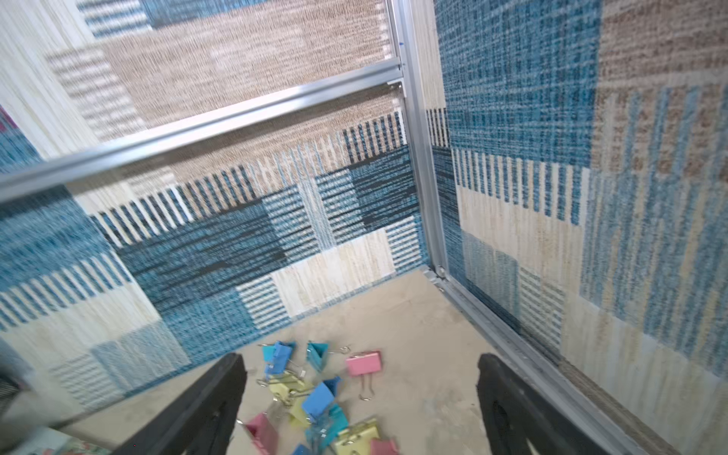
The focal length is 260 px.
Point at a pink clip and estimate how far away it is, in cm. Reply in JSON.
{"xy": [365, 362], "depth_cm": 39.2}
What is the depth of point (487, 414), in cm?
8.8
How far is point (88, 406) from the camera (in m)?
0.497
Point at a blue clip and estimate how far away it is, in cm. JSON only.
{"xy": [317, 349], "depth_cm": 41.5}
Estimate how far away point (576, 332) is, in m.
0.302
